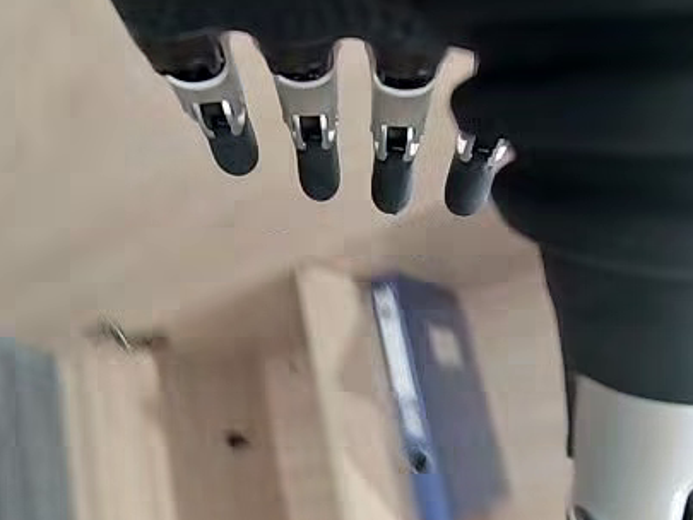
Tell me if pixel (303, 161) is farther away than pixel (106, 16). no
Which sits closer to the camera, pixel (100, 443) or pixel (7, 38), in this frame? pixel (7, 38)
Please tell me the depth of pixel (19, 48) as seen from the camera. 15.1in
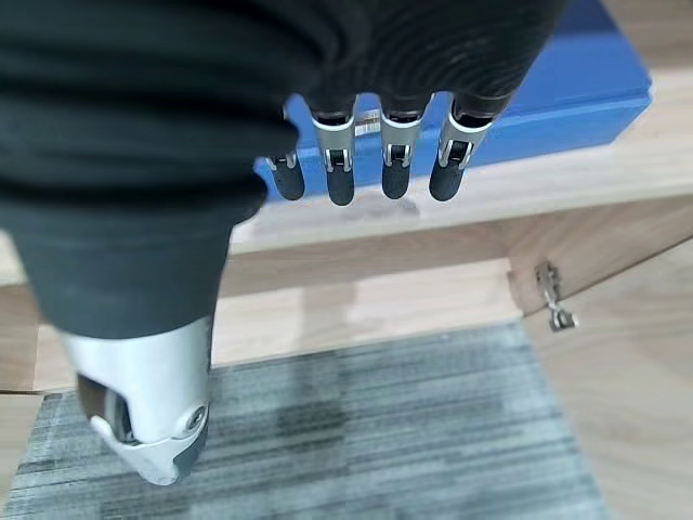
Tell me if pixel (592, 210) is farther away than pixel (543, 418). no
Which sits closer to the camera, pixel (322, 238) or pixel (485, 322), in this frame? pixel (322, 238)
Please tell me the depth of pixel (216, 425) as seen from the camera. 24.2in
